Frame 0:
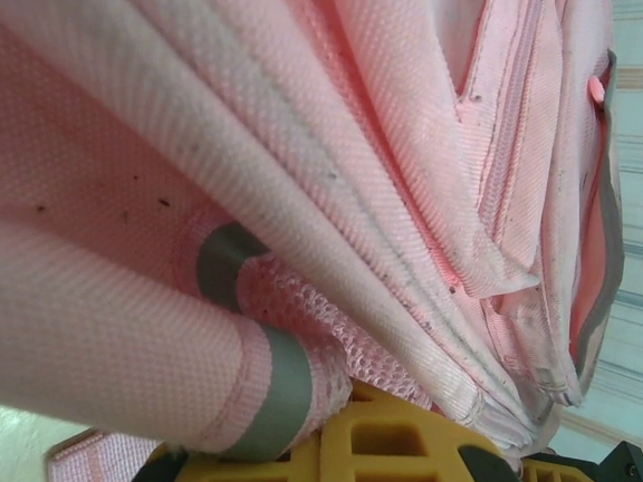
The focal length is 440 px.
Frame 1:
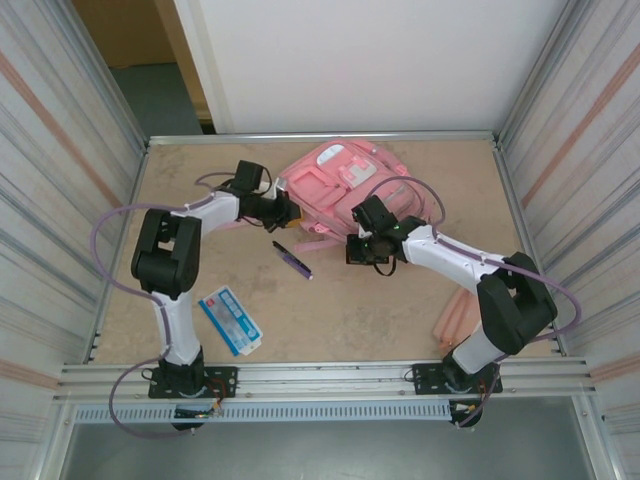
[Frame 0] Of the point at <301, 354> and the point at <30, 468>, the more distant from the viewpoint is the point at <30, 468>.
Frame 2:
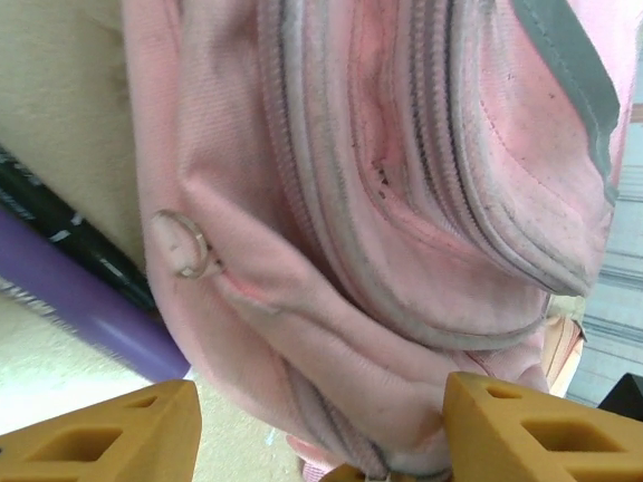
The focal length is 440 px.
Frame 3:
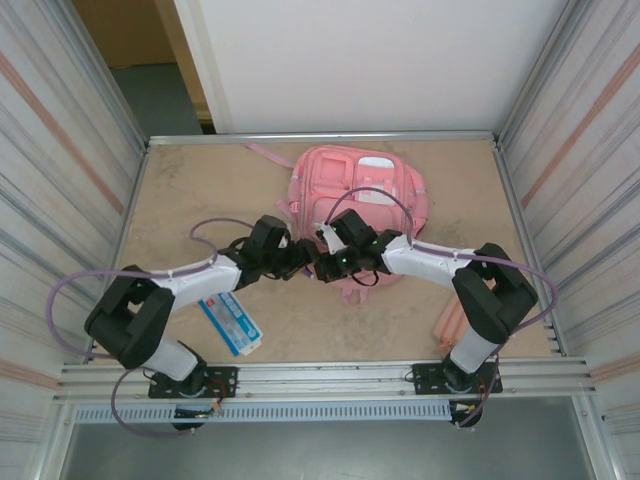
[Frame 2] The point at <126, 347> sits 117 millimeters from the camera.
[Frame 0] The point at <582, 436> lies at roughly 706 millimeters from the camera.
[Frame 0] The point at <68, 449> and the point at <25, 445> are 13 millimeters apart.
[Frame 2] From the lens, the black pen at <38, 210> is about 101 millimeters away.
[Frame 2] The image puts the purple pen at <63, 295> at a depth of 104 millimeters.
